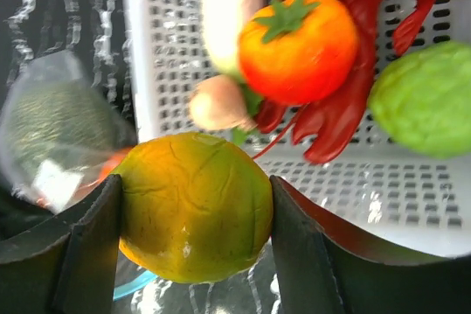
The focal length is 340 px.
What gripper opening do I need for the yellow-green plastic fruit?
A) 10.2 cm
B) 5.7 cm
B

